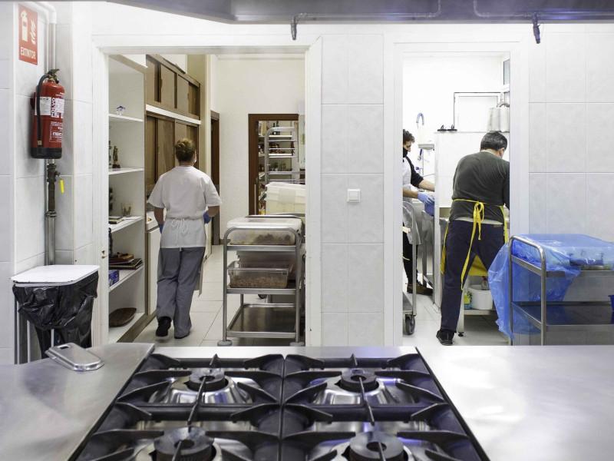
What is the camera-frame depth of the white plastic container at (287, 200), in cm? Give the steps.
Edge pixels: (265, 198), (305, 198)
True span across the view ≈ 35.5 cm
Apparent span = 305 − 265 = 40 px
Focal length ≈ 610 px
Depth = focal length × true span ÷ apparent span = 610 × 35.5 ÷ 40 = 541.4 cm
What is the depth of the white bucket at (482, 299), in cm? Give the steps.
Edge pixels: (480, 285), (480, 310)
True span across the view ≈ 20.5 cm
Apparent span = 310 − 285 = 25 px
Depth = focal length × true span ÷ apparent span = 610 × 20.5 ÷ 25 = 500.2 cm
